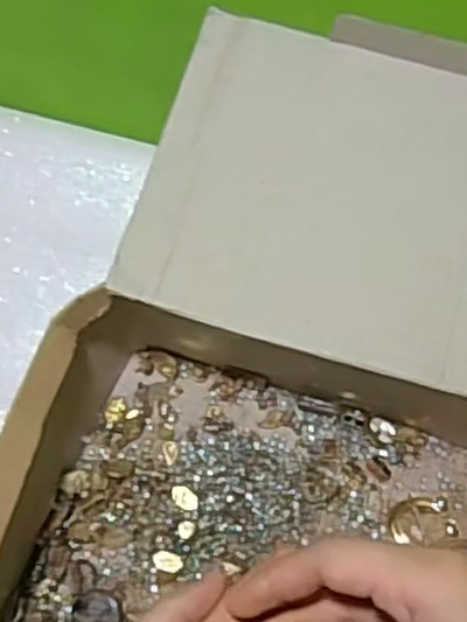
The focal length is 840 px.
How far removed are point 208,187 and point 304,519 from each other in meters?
0.206

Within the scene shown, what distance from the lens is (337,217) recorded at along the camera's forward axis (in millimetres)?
475

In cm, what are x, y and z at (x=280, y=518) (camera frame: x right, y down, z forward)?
(2.9, 12.5, 50.6)

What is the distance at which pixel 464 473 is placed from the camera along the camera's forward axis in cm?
52.6

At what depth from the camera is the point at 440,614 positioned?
0.797ft

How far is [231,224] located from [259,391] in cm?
12.5

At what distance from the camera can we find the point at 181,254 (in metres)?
0.465

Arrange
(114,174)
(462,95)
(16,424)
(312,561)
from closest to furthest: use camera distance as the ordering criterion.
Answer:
(312,561) → (16,424) → (462,95) → (114,174)

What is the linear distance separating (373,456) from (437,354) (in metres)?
0.107

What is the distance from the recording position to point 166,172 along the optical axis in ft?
1.584

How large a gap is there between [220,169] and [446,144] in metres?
0.131

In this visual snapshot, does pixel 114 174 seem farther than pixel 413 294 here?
Yes

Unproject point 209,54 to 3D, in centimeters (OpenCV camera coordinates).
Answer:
(-1.3, -15.1, 50.1)

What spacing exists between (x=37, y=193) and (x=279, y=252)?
0.749 feet

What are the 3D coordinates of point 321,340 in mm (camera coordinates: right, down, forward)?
(48, 16, 455)

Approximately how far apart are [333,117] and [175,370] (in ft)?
0.618

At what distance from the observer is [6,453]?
1.379 ft

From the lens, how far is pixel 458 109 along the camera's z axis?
48.7 cm

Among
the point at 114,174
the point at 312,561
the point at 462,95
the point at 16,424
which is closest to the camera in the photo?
the point at 312,561

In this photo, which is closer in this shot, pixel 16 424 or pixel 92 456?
pixel 16 424

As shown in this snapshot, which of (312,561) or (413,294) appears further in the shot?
(413,294)

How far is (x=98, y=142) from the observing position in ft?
2.087

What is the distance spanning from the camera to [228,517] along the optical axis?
1.652 ft
